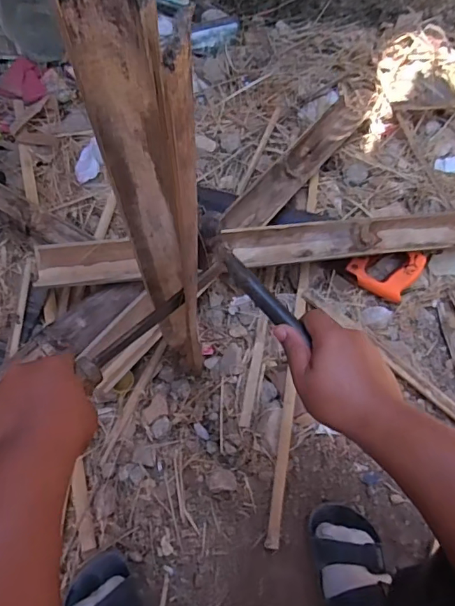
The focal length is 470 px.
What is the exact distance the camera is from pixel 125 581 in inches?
25.43

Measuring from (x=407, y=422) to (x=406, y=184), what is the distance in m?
0.735

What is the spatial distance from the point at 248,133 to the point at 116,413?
66.2cm

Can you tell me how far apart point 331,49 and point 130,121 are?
101.7 centimetres

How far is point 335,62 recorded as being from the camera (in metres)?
1.131

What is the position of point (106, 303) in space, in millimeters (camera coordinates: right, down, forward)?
(-194, 1, 755)

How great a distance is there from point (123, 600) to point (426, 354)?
60.9cm

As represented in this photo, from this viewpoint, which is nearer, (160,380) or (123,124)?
(123,124)

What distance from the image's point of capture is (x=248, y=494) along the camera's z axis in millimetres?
712

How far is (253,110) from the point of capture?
108.6cm

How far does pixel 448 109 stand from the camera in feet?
3.528

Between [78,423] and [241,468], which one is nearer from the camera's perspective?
[78,423]

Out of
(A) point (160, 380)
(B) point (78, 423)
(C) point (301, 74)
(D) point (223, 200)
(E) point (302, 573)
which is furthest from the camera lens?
(C) point (301, 74)

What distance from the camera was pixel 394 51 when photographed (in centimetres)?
117.3

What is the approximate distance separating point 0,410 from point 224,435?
0.449 meters

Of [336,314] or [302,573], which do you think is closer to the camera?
[302,573]

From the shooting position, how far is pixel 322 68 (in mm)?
1128

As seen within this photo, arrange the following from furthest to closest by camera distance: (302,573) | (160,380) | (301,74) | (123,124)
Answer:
(301,74) → (160,380) → (302,573) → (123,124)

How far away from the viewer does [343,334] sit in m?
0.417

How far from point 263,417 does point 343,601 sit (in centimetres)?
26.5

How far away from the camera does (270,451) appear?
73.6cm

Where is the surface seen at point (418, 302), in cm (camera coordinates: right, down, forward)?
(34.9, -0.1, 86.6)

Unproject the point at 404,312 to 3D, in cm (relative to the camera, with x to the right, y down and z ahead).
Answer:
(32.2, 1.7, 85.9)
